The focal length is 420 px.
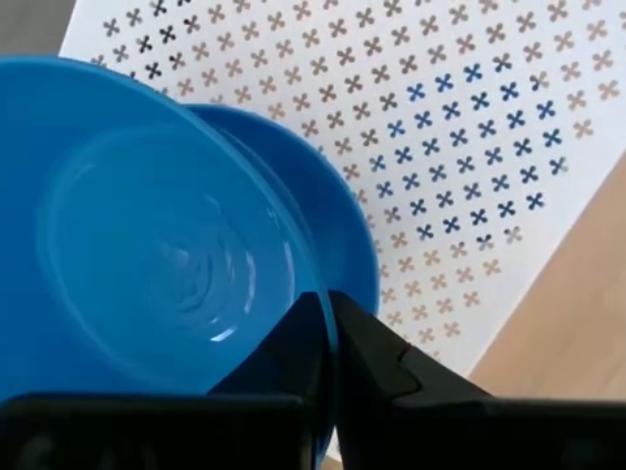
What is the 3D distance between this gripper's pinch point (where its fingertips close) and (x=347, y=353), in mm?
32

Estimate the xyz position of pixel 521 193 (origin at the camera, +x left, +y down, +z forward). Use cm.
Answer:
(-8.7, -1.7, 18.5)

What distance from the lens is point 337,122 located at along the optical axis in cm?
18.2

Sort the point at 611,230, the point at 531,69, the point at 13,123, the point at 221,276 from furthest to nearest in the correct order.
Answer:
the point at 611,230
the point at 531,69
the point at 221,276
the point at 13,123

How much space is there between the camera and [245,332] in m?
0.137

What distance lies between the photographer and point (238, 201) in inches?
4.93

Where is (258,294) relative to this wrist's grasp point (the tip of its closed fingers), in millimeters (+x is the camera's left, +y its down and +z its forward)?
(19, -2, 23)

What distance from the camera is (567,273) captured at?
1.140 ft

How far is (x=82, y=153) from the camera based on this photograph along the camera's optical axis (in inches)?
4.88

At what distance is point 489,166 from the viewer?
183mm

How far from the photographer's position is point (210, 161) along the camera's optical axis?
12.2cm

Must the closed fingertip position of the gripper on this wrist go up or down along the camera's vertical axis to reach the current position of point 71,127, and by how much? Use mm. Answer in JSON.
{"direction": "up", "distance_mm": 51}

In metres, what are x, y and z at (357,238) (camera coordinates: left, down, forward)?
(-0.015, 0.001, 0.147)

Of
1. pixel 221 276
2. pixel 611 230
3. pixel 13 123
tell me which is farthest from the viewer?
pixel 611 230

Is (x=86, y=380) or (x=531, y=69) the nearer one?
(x=86, y=380)

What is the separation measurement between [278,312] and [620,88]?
0.529 feet

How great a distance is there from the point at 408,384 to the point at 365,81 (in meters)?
0.145

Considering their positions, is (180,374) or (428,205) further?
(428,205)

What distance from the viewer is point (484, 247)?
18.9cm

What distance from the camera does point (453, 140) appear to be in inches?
7.17

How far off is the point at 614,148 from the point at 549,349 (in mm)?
235

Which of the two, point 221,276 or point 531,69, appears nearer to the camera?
point 221,276

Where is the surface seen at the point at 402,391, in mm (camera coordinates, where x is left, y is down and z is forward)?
(-13, 22, 61)

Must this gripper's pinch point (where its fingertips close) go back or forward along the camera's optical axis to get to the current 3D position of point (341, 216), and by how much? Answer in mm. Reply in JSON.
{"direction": "forward", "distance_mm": 37}

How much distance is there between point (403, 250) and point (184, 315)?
0.330ft

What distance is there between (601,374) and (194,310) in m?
0.369

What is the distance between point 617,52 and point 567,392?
0.969ft
